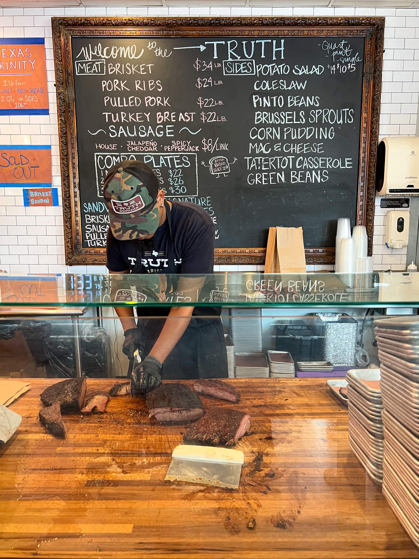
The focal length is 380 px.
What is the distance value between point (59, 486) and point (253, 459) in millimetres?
499

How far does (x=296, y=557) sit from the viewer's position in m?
0.79

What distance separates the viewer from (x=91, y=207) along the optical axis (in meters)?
3.52

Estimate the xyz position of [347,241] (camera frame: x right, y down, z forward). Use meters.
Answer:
(1.22, -0.33, 3.36)

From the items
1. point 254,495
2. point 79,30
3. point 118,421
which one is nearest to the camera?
point 254,495

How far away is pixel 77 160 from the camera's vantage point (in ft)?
11.4

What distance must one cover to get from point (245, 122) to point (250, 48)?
61 centimetres

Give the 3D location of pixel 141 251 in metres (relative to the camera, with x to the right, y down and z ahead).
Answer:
(-0.36, -0.15, 2.00)

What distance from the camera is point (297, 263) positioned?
3.47m

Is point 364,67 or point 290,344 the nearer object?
point 290,344

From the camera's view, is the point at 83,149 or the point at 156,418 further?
the point at 83,149

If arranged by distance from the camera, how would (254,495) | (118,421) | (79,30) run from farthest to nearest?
1. (79,30)
2. (118,421)
3. (254,495)

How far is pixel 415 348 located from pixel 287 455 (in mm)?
451

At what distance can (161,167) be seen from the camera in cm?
350

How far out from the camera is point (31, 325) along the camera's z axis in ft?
3.82

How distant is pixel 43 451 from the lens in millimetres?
1060

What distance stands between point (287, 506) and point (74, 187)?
3.26 m

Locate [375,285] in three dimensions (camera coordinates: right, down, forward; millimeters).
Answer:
(531, 18, 1222)

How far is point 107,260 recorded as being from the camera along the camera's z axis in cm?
214

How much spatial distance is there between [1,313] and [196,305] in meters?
0.59

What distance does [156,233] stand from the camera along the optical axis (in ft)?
6.40

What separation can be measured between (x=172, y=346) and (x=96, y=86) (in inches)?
120

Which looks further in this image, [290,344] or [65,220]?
[65,220]
